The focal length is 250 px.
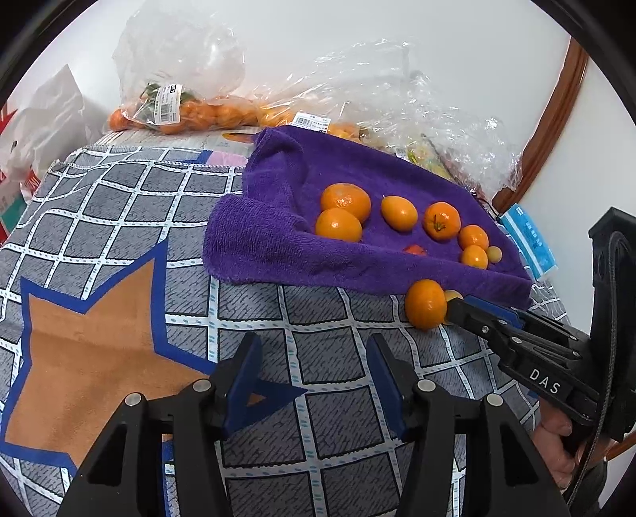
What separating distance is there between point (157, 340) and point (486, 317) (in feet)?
0.650

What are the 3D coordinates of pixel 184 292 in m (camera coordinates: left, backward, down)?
(0.072, -0.121, 0.009)

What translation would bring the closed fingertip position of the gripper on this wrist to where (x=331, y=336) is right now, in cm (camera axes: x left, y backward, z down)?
(-1.0, -0.8, 0.0)

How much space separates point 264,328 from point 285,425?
0.170ft

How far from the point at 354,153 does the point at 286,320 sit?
9.80 inches

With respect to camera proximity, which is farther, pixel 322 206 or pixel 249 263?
pixel 322 206

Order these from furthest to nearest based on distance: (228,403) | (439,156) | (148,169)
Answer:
(439,156) > (148,169) > (228,403)

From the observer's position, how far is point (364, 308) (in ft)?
0.522

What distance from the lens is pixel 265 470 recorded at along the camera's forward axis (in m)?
0.079

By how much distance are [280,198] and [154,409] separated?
136 mm

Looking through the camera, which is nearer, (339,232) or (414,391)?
(414,391)

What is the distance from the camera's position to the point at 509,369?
0.089 metres

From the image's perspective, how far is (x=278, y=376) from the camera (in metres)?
0.112

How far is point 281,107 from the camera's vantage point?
0.310 metres

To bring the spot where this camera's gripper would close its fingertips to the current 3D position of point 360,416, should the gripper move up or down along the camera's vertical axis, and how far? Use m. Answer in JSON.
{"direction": "down", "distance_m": 0.037}

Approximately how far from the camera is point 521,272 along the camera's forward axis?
0.807 feet

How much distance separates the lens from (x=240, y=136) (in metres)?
0.280

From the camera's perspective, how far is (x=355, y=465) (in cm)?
9.0

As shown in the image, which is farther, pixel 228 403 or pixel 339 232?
pixel 339 232

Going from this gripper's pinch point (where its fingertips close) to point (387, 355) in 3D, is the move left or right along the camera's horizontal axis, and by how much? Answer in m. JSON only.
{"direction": "right", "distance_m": 0.031}

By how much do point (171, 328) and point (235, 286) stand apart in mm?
43

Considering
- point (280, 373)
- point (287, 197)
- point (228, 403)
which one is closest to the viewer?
point (228, 403)

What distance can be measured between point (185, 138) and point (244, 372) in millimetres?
291

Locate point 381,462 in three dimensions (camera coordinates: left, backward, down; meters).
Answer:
(-0.034, -0.093, 0.094)

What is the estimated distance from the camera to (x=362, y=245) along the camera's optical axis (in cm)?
14.4

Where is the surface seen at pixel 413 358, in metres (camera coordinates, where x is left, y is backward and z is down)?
(-0.066, -0.145, 0.054)

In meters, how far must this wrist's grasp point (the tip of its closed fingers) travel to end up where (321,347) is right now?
0.006
